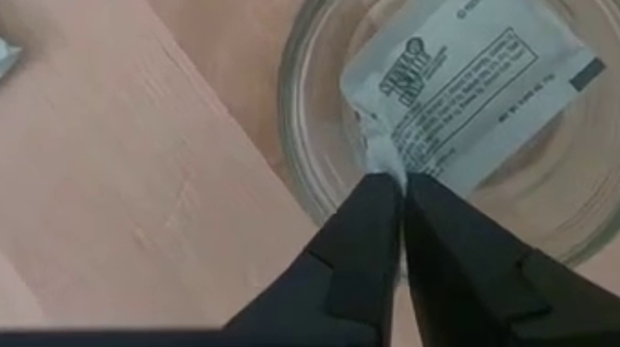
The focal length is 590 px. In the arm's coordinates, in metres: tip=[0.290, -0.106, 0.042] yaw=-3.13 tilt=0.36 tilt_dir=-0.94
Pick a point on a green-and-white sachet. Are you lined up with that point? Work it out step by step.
Green-and-white sachet: pixel (474, 86)
Spot straight below the gripper: (415, 159)
Error right in the image: about 0.015 m
Error up in the image: about 0.022 m
Image right, in the arm's axes = (cos(yaw), sin(yaw)) = (cos(-3.13), sin(-3.13)) = (-1.000, -0.012)
Image up, in the arm's axes = (-sin(yaw), cos(yaw)) = (0.012, -1.000)
Move = error right * image right + error up * image up = 0.015 * (-1.000, -0.012) + 0.022 * (0.012, -1.000) = (-0.015, -0.022) m
Goal = tip + move = (0.290, -0.106) + (-0.015, -0.022) = (0.275, -0.128) m
Distance to move = sqrt((-0.015)^2 + (-0.022)^2) = 0.027 m
Lined up (within 0.02 m)? 0.027 >= 0.02, so no
